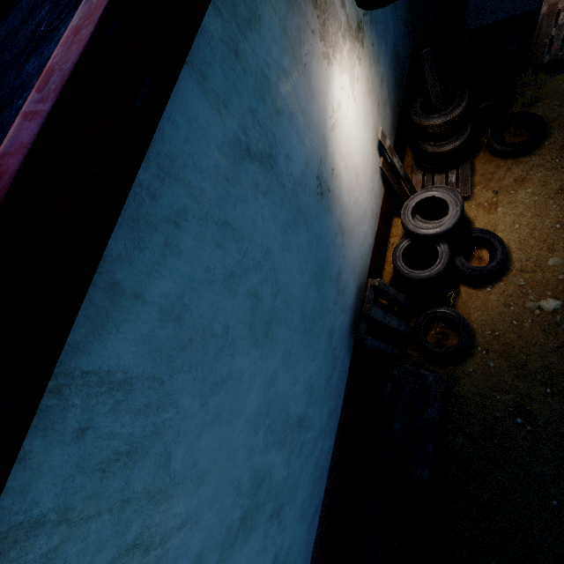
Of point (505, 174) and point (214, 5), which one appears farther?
point (505, 174)

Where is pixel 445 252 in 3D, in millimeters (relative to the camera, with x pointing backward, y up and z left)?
(-3469, 363, -2011)

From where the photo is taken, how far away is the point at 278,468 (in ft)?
7.20

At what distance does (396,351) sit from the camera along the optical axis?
3.67m

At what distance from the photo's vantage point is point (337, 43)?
2268 mm

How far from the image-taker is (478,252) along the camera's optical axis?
397cm

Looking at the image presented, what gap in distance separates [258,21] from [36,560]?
7.84 feet

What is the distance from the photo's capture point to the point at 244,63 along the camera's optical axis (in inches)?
55.7

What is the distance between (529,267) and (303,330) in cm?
335

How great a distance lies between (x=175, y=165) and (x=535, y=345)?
169 inches

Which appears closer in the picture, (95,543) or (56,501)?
(56,501)

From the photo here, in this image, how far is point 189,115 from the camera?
1175 mm

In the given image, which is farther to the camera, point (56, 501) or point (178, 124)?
point (178, 124)

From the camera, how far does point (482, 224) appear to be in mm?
4059

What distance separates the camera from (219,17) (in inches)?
49.4

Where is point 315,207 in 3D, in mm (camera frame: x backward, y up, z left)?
(-2244, 593, -263)

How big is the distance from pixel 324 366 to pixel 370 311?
0.92 meters

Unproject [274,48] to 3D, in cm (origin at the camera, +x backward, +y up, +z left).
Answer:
(-160, 133, 4)

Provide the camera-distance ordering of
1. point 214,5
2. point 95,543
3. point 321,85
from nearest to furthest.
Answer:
point 95,543, point 214,5, point 321,85

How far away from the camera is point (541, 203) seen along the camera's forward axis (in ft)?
12.4

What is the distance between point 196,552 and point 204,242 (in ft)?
5.37

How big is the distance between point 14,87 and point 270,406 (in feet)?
9.91

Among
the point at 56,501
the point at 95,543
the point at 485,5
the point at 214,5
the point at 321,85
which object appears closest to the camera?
the point at 56,501
